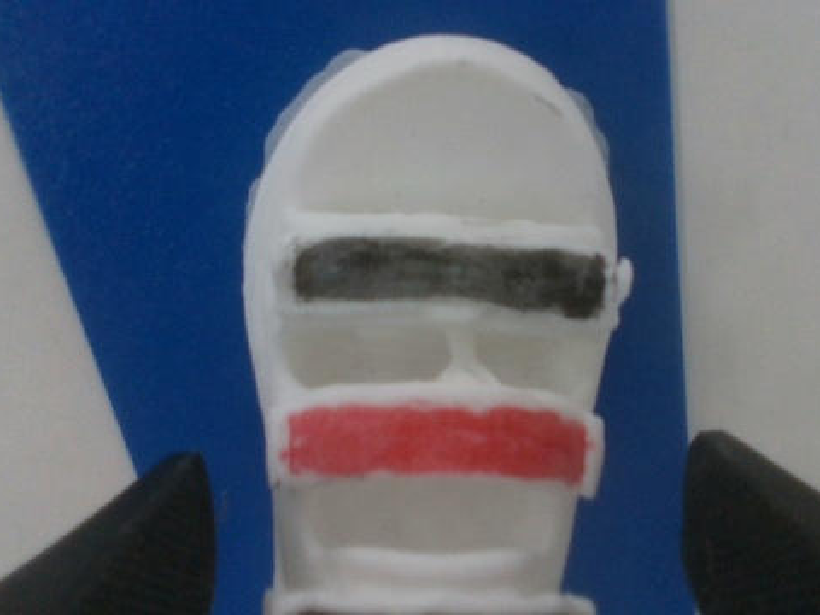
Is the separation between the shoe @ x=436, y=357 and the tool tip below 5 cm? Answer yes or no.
yes
